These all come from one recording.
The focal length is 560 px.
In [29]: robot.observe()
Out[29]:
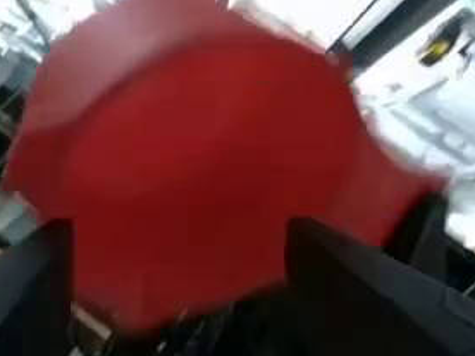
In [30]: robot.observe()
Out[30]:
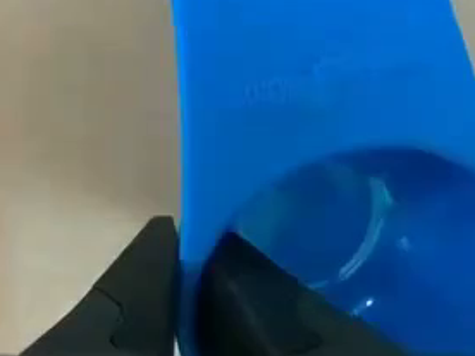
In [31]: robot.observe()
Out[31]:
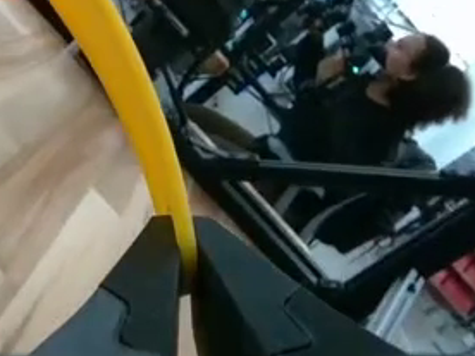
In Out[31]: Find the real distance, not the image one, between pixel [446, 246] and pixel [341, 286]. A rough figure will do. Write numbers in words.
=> Twelve centimetres.
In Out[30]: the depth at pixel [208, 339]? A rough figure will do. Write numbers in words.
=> Nine centimetres.
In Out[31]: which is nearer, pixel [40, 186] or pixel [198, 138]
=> Pixel [40, 186].
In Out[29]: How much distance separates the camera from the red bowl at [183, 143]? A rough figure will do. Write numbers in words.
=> Twelve centimetres.
